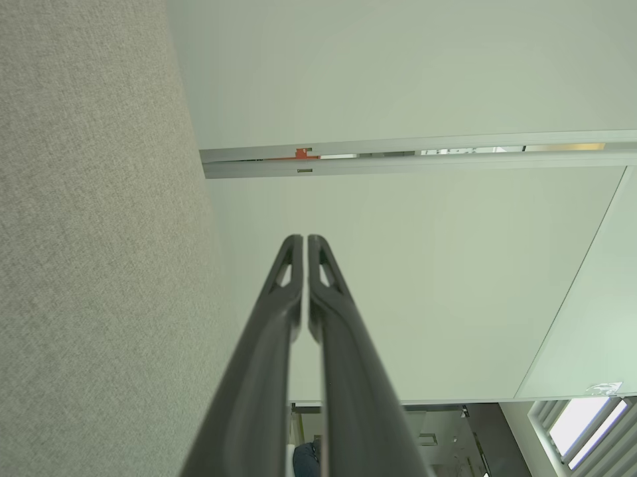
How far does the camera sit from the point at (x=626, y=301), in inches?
45.8 in.

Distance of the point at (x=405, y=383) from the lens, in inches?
50.0 in.

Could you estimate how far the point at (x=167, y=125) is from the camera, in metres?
0.302 m.

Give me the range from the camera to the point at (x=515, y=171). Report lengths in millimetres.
825 mm.

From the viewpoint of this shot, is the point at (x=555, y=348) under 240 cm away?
Yes.

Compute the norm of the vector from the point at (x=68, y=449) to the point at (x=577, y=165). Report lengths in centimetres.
106.9 cm.

